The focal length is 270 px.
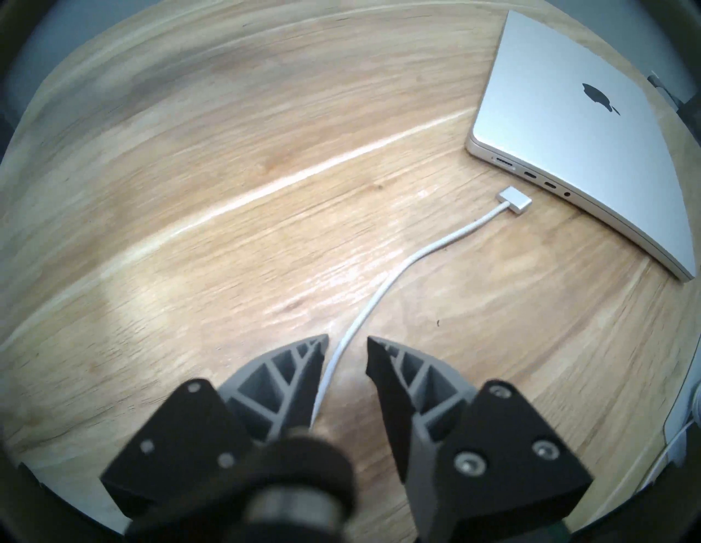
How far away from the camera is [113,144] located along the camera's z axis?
173mm

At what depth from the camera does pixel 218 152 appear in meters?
0.17

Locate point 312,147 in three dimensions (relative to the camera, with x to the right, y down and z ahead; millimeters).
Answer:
(-22, -77, 170)

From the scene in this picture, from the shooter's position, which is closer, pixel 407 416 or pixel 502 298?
pixel 407 416

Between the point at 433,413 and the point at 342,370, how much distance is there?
0.06 metres

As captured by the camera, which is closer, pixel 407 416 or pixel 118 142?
pixel 407 416

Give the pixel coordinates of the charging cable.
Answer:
(379, 295)

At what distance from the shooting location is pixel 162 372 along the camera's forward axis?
0.12 meters

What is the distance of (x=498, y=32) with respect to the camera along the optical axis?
0.26 metres

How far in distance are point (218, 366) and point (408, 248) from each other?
112 mm

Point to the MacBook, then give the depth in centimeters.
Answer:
[576,151], 15.8 centimeters

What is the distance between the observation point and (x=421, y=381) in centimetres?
8.2

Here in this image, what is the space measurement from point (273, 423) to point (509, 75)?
0.912 ft

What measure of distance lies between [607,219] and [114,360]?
30.5cm

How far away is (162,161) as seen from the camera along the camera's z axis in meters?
0.17

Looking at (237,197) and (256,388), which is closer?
(256,388)

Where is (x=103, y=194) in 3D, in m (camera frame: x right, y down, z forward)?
(-0.167, -0.049, 0.155)

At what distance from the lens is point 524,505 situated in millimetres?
38

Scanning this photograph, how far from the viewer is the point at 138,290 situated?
13.1cm
